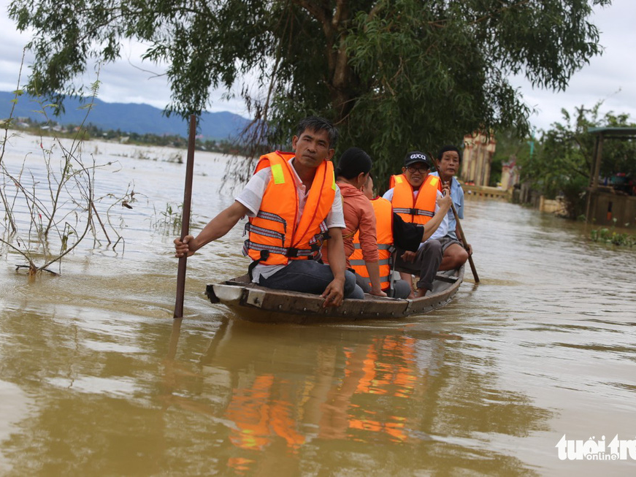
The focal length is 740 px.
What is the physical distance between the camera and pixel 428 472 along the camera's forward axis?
9.54ft

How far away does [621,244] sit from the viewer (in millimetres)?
17537

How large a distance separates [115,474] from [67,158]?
4.47m

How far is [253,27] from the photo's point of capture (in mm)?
12473

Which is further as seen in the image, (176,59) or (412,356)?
(176,59)

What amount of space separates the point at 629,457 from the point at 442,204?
410 centimetres

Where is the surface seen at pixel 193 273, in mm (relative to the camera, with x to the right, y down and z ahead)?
(-1308, 369, 7811)

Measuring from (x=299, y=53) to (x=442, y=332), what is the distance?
7.89 metres

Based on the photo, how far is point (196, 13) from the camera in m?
12.6

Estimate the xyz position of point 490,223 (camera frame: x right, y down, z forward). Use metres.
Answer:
(5.07, -0.45, 21.98)

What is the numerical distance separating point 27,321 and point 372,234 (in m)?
2.64

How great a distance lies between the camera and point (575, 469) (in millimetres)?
3084

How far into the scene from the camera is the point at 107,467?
8.71 ft

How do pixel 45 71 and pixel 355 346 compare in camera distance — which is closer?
pixel 355 346

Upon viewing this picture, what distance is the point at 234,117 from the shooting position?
12318 millimetres

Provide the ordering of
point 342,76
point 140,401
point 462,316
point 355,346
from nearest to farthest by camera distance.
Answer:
1. point 140,401
2. point 355,346
3. point 462,316
4. point 342,76

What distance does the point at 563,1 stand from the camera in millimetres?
11964

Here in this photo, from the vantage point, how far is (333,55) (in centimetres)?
1212

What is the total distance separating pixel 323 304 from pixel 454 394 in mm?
1466

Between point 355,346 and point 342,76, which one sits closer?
point 355,346

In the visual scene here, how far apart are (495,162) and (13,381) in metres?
57.8

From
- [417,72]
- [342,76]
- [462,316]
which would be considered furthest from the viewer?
[342,76]

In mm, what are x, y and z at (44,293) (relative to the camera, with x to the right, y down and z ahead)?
(-2102, 421, 5670)
